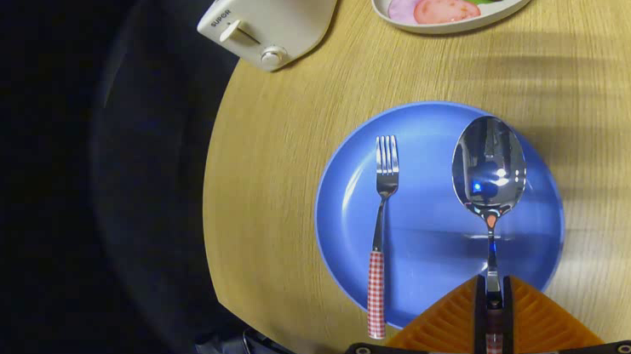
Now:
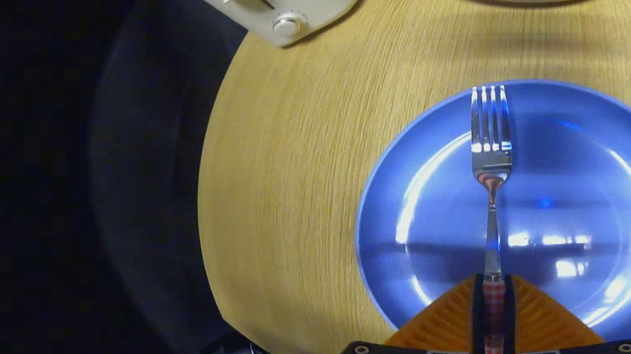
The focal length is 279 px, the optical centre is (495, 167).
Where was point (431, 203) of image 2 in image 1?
[366, 191]
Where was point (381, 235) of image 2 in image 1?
[332, 213]
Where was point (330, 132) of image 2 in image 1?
[305, 140]
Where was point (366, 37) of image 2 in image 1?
[331, 66]
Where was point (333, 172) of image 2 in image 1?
[306, 170]
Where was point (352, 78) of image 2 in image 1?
[321, 99]
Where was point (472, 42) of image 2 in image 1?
[403, 70]
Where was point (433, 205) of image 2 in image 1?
[367, 193]
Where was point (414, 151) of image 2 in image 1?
[352, 154]
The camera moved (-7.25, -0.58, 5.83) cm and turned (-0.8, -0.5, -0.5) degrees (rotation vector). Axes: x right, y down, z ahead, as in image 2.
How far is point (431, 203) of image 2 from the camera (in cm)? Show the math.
Match in image 1: (366, 191)
Lens distortion: too large to triangulate
Depth ≈ 17.3 cm
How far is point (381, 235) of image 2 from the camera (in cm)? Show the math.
Match in image 1: (332, 213)
Lens distortion: too large to triangulate
Depth ≈ 16.1 cm
